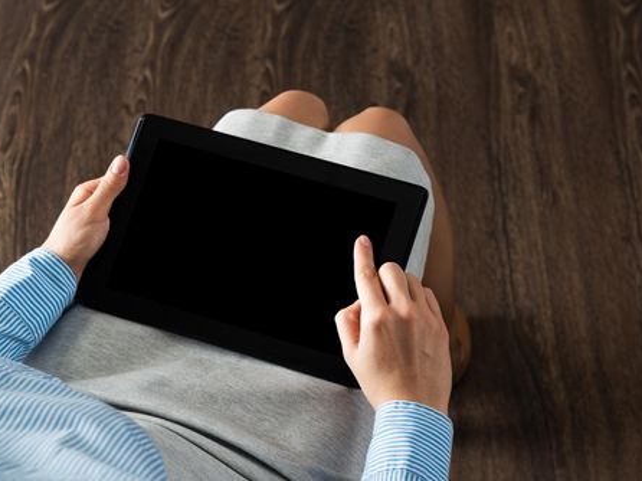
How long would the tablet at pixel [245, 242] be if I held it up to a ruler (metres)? I'd guess 0.263 m.
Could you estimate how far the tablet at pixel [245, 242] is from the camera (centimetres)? Estimated at 109.2 cm.
